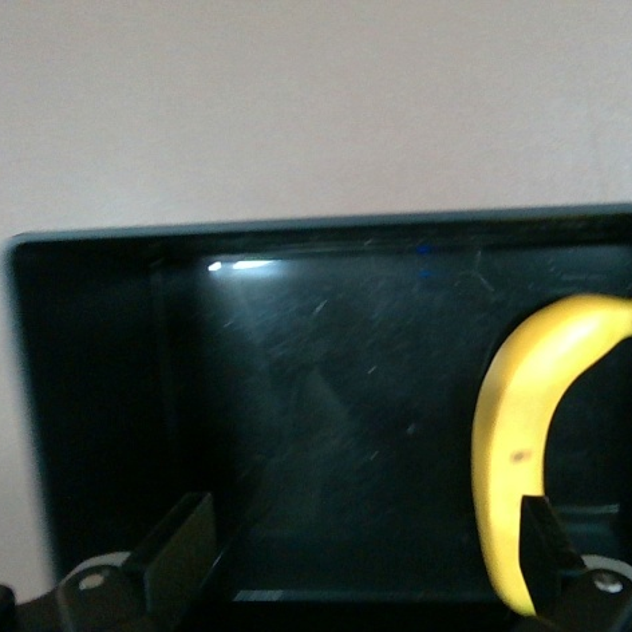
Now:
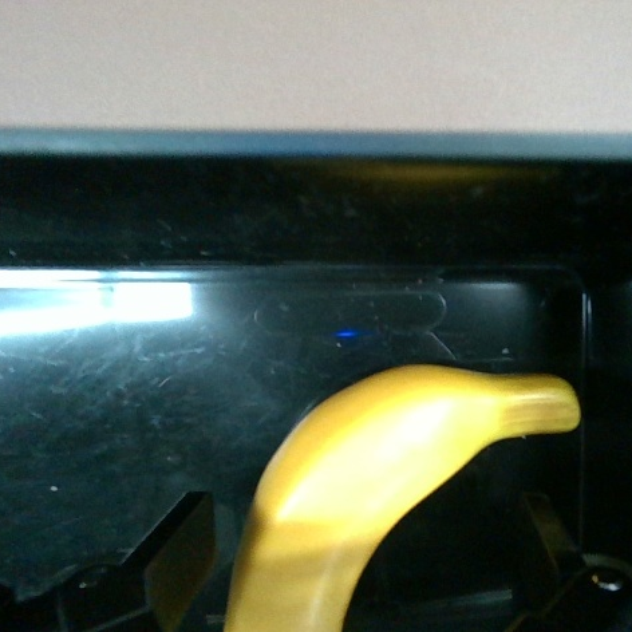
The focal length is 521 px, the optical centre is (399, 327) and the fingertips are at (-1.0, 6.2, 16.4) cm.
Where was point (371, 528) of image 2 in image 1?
[562, 382]
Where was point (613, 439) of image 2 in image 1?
out of view
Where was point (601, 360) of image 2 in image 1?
out of view
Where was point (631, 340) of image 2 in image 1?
out of view
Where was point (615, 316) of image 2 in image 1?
out of view
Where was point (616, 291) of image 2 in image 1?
out of view
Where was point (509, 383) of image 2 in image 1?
out of view
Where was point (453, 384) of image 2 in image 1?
[604, 304]
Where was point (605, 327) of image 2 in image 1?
out of view
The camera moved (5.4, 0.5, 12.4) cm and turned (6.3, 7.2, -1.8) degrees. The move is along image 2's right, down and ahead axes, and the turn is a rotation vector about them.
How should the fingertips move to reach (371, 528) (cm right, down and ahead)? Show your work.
Same point in image 1: (562, 382)
Lens distortion: small
Corrected for the turn = (562, 382) rotated by (-6.3, -7.2, 1.8) degrees = (492, 442)
Disparity in x = 492 - 371 = 121 px
Pixels from centre = 492 - 399 = 93 px
Depth = (focal length × move right - pixels from centre × move ahead) / disparity = (521 × 5.4 - 93 × 12.4) / 121 = (2813.4 - 1153.2) / 121 = 1660.2 / 121 = 13.7 cm
Right of the camera = (x - centre x) × depth / focal length = (371 - 399) × 13.7 / 521 = -0.7 cm
Down from the camera = (y - centre y) × depth / focal length = (528 - 327) × 13.7 / 521 = 5.3 cm
Offset = (right, down, depth) - fingertips = (-0.7, 5.3, 13.7) - (-1.0, 6.2, 16.4) = (0.3, -0.9, -2.7) cm
Would the fingertips close on that exact spot? maybe
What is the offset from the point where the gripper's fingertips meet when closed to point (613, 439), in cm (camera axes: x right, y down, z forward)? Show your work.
Same point in image 1: out of view, so can't triangulate
Estimated depth ≈ 16.0 cm
Right of the camera = (x - centre x) × depth / focal length = (613 - 399) × 16.0 / 521 = 6.6 cm
Down from the camera = (y - centre y) × depth / focal length = (439 - 327) × 16.0 / 521 = 3.4 cm
Offset = (right, down, depth) - fingertips = (6.6, 3.4, 16.0) - (-1.0, 6.2, 16.4) = (7.6, -2.8, -0.4) cm
Would the fingertips close on that exact spot? no
